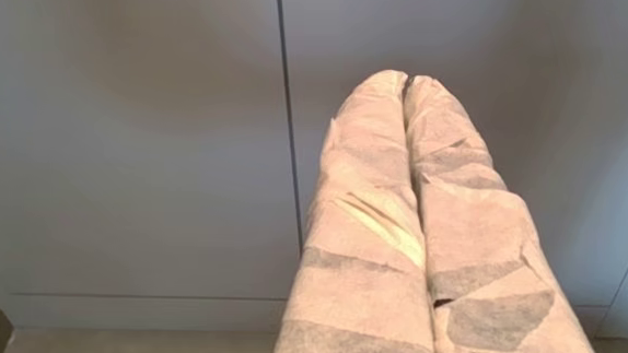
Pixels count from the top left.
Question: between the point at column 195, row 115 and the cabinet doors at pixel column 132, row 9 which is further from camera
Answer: point at column 195, row 115

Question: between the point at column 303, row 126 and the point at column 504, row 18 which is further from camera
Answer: point at column 303, row 126

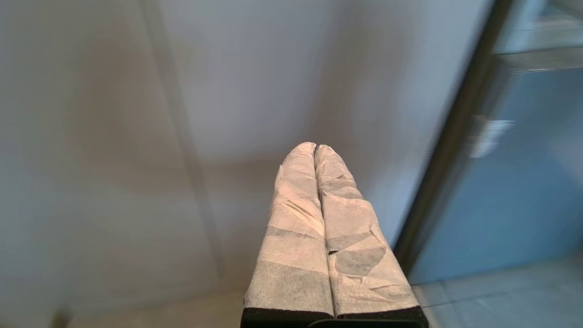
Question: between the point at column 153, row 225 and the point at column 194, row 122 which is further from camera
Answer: point at column 153, row 225

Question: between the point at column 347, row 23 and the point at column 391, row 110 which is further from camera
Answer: point at column 391, row 110

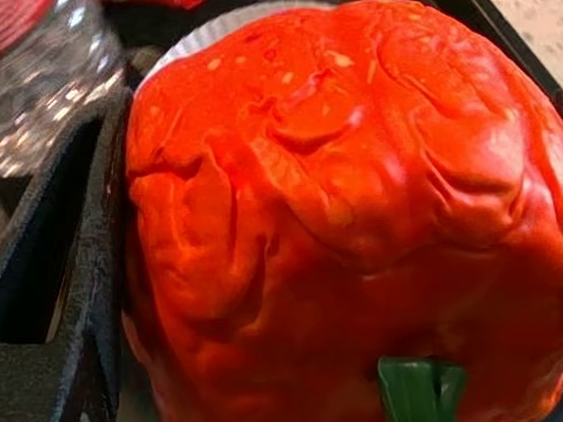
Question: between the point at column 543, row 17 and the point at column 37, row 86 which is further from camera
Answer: point at column 543, row 17

